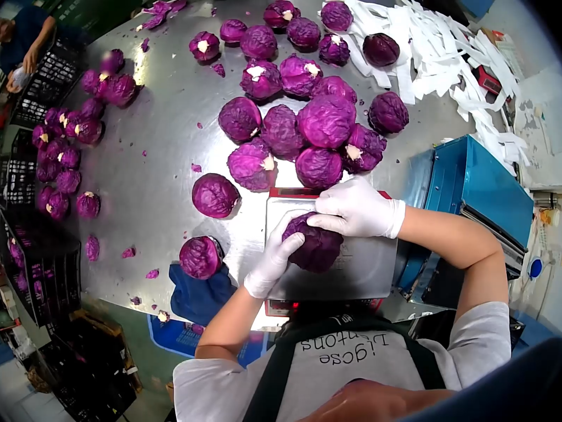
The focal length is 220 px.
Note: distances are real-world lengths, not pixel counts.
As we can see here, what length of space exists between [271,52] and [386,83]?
0.342m

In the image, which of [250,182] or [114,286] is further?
[114,286]

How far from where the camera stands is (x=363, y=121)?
0.527m

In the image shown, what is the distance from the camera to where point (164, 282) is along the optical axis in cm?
55.5

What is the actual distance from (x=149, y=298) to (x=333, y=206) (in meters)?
0.641

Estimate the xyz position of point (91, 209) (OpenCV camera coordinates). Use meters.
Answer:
(-0.635, -0.006, 0.520)

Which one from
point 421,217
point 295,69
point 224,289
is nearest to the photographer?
point 421,217

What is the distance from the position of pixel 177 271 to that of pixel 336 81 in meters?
0.647

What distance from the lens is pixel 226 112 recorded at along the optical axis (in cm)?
43.9

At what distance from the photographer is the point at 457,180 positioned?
0.386 m

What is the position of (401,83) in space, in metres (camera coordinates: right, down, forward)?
(0.377, -0.384, 0.497)

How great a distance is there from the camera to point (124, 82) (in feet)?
1.472

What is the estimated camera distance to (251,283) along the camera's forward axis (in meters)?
0.343

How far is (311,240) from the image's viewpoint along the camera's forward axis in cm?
30.2

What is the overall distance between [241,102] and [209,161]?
0.594ft

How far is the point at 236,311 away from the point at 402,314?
0.519 meters

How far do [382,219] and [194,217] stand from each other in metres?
0.464

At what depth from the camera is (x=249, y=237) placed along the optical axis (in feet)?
1.821

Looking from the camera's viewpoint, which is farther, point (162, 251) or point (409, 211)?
point (162, 251)

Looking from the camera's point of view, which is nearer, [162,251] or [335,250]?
[335,250]

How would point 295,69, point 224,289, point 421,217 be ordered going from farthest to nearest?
1. point 224,289
2. point 295,69
3. point 421,217

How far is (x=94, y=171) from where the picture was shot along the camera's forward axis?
0.561m

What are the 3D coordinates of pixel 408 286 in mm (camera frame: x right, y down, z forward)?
(365, 210, 507)
